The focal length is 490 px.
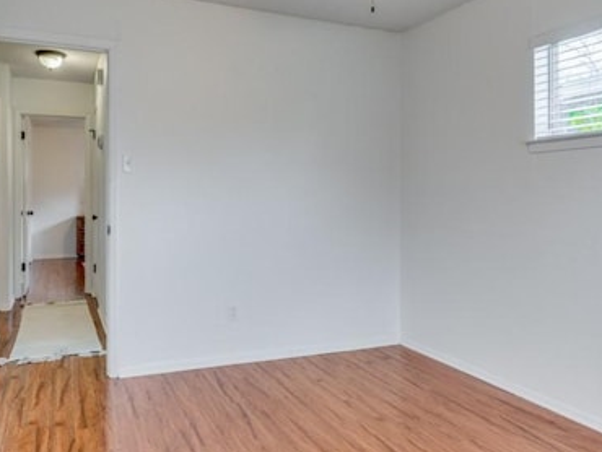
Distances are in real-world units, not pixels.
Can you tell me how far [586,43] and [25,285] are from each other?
5.55 meters

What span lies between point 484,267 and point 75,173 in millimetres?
7347

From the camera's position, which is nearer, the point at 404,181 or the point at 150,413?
the point at 150,413

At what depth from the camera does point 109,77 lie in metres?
3.02

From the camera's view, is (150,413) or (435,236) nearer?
(150,413)

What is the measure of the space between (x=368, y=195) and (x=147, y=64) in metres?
1.92

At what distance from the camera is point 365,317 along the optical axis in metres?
3.96

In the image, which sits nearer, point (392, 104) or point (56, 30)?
point (56, 30)

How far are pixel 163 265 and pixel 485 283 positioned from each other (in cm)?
211

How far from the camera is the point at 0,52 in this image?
4.06 metres

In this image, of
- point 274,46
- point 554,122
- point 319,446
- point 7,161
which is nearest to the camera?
point 319,446

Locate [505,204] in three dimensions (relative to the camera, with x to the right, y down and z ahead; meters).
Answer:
(1.25, -0.15, 3.23)

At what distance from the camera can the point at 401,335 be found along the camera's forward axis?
4089mm

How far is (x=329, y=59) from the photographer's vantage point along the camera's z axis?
12.2 feet

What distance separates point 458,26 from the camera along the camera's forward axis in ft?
11.4

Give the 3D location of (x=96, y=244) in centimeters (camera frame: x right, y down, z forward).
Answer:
(-206, 18, 480)

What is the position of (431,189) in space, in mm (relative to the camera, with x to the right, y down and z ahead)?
(953, -281, 3786)

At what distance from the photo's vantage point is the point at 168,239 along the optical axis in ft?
10.6

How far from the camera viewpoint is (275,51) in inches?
138

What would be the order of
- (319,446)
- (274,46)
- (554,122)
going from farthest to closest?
1. (274,46)
2. (554,122)
3. (319,446)

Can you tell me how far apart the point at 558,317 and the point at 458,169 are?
3.77 feet

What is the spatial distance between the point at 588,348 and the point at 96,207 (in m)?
4.19

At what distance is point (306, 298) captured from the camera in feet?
12.2
